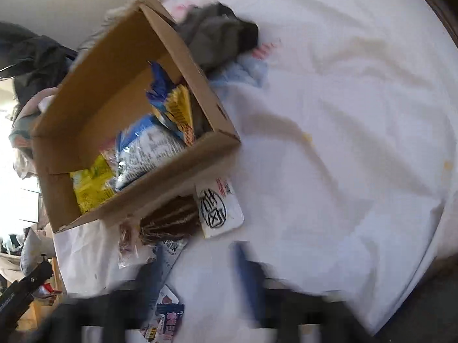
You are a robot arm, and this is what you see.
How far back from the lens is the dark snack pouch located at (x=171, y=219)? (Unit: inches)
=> 9.1
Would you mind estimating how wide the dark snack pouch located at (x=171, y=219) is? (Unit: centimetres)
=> 4.5
